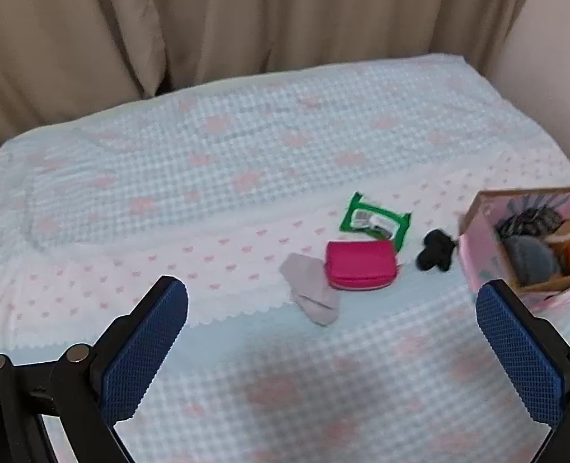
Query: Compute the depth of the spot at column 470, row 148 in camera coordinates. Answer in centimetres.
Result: approximately 65.4 centimetres
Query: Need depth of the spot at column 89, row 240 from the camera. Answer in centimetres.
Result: approximately 53.1 centimetres
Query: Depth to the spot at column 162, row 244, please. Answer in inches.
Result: approximately 20.9 inches
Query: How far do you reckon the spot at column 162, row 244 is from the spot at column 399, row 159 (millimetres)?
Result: approximately 458 millimetres
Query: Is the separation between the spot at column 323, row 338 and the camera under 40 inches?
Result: yes
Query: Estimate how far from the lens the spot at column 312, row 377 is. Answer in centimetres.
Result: approximately 42.1 centimetres
